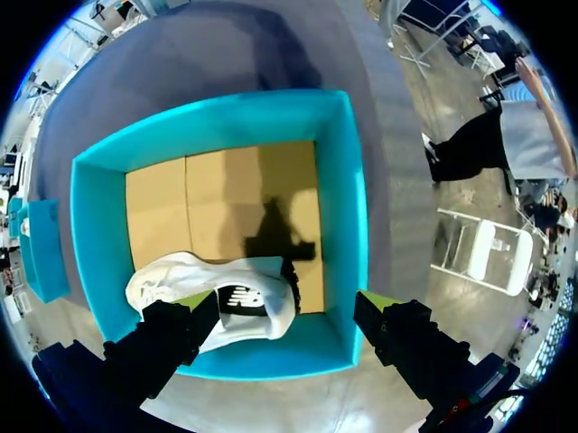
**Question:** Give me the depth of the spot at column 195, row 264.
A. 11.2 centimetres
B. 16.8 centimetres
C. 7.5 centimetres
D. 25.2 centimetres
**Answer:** D. 25.2 centimetres

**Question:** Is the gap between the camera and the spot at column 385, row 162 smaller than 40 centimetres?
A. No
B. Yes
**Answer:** B. Yes

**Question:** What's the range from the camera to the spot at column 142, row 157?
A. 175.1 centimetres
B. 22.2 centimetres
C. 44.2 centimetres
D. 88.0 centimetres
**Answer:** B. 22.2 centimetres

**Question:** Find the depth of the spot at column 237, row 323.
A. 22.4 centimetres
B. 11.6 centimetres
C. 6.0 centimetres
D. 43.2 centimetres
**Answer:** A. 22.4 centimetres

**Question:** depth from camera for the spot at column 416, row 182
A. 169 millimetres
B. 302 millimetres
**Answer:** B. 302 millimetres

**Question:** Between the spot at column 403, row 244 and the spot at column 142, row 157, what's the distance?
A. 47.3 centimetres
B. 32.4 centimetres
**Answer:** A. 47.3 centimetres

